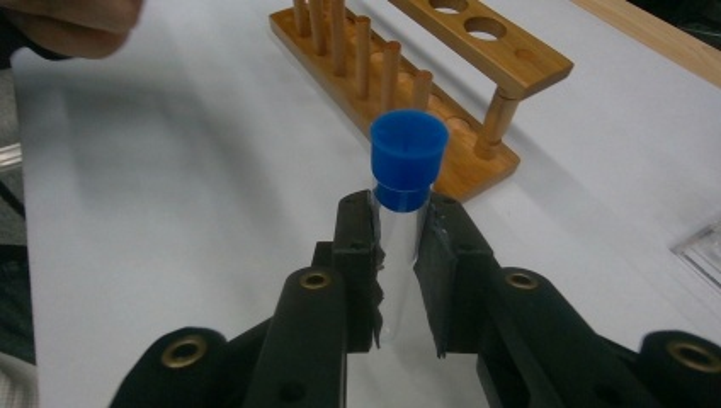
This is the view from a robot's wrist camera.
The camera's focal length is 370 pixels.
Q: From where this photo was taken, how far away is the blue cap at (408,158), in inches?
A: 2.5 inches
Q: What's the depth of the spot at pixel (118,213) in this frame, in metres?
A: 0.226 metres
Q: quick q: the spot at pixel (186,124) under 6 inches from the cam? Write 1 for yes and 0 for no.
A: 0
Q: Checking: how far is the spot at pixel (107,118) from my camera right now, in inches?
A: 10.7 inches
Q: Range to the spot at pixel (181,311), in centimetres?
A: 19.2 centimetres
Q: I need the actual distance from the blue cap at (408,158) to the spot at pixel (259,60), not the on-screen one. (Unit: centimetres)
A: 29.1 centimetres
